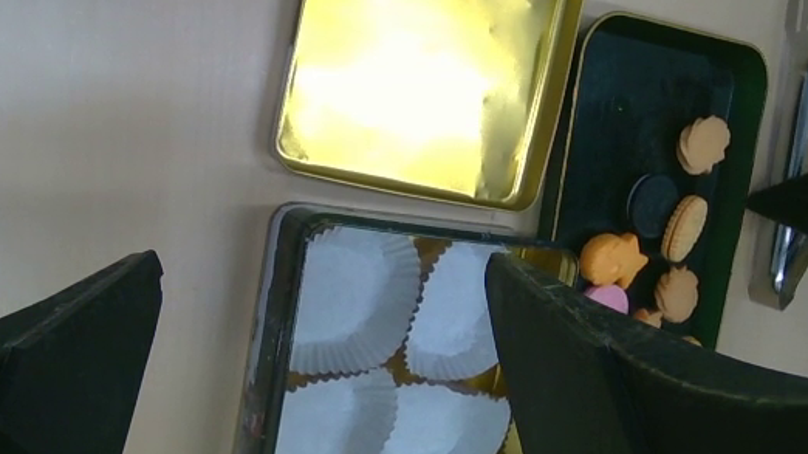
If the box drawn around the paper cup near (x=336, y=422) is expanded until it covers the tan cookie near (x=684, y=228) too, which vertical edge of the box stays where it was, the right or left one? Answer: left
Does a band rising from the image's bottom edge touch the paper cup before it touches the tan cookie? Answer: yes
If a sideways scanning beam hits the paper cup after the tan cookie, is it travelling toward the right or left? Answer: left
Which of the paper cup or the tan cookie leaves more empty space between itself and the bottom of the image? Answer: the tan cookie
